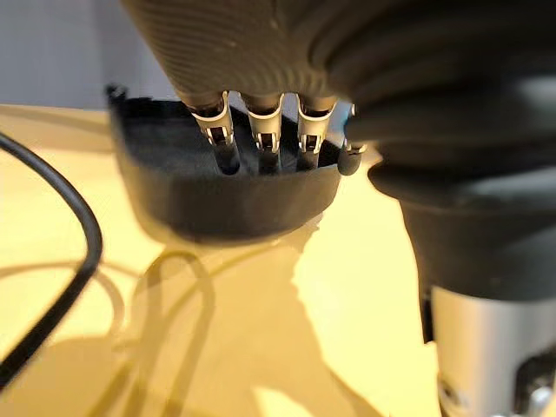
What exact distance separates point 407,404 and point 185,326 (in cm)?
9.4

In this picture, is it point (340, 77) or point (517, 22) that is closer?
point (517, 22)

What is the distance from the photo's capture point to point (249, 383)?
96 mm

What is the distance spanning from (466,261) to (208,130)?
0.115 m

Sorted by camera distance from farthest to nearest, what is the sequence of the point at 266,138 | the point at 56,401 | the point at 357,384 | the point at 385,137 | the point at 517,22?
the point at 266,138 > the point at 357,384 > the point at 56,401 > the point at 385,137 > the point at 517,22

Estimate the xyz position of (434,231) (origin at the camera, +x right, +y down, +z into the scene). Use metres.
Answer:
(0.033, 0.003, 0.057)

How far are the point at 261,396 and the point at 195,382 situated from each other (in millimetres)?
25

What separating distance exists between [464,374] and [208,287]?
107 millimetres

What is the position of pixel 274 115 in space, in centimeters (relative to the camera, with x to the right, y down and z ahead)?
(-0.5, -4.9, 12.6)

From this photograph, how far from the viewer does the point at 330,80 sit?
0.215 ft

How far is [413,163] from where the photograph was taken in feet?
0.183

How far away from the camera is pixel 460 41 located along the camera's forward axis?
0.041 m

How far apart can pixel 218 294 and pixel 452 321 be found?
0.100 meters

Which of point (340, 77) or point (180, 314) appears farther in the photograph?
point (180, 314)

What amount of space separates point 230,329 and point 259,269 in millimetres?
41

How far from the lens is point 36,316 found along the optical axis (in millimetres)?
104

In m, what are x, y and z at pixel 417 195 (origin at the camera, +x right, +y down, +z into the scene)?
(0.028, -0.005, 0.055)

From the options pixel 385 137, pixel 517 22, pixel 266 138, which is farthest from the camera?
pixel 266 138

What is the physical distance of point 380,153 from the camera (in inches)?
2.55

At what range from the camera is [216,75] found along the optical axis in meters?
0.080

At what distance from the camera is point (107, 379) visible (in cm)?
9.1

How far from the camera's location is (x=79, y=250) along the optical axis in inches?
5.43

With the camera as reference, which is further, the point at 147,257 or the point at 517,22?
the point at 147,257
